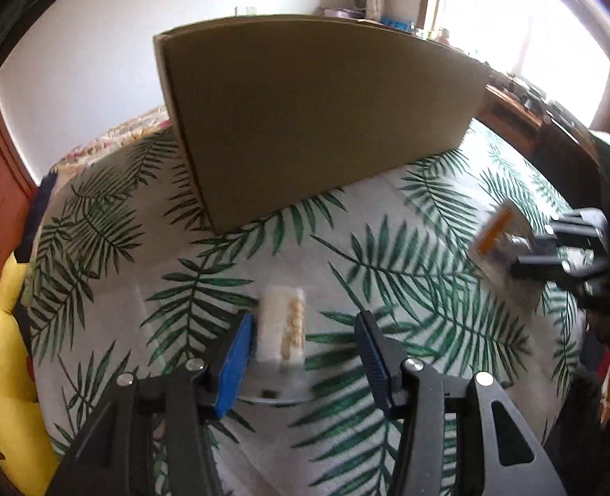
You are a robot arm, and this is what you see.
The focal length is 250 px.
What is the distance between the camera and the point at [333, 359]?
11.7 cm

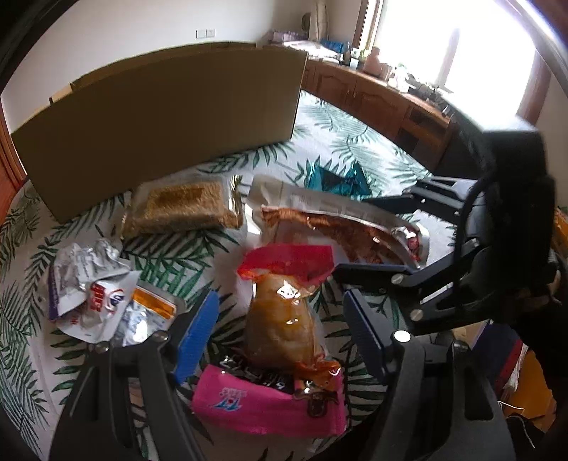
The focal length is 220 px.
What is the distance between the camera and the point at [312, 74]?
133.5 cm

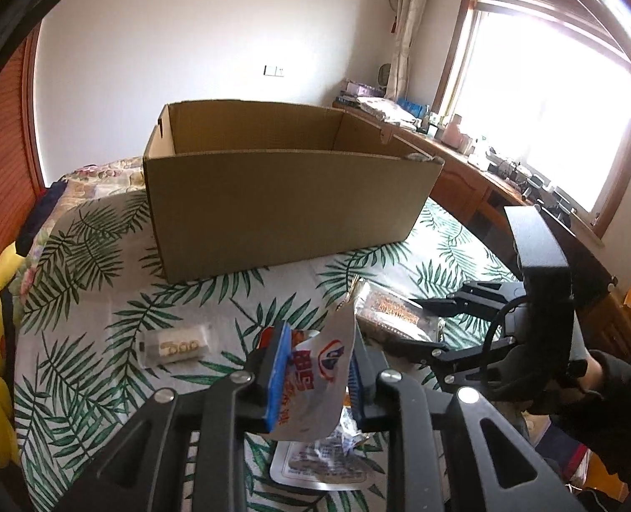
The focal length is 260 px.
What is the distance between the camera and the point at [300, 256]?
27.1 cm

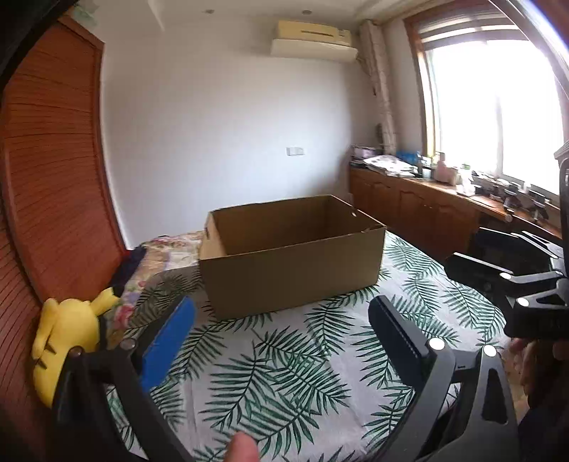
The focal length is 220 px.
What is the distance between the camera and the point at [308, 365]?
25.5 cm

